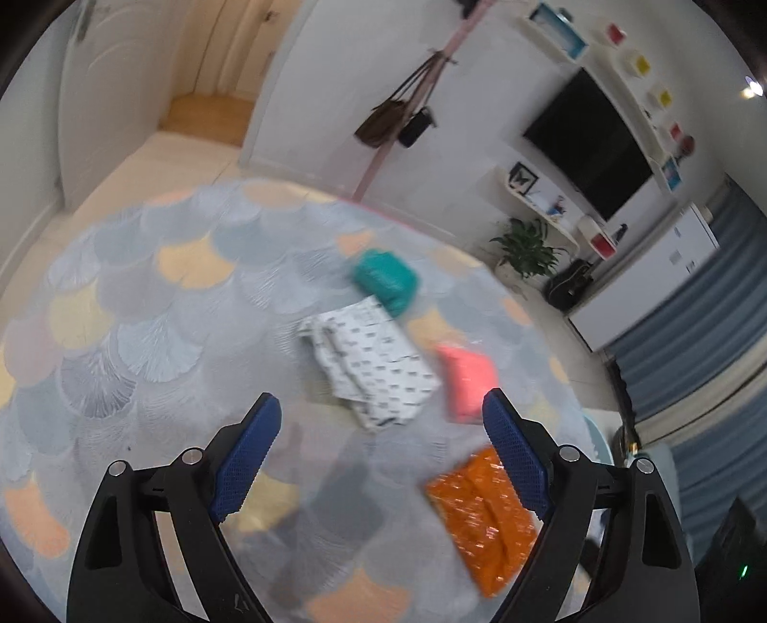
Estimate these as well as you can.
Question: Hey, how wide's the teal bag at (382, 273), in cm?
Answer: 5.0cm

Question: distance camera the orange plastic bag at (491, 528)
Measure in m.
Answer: 0.154m

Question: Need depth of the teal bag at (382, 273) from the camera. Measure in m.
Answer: 0.215m

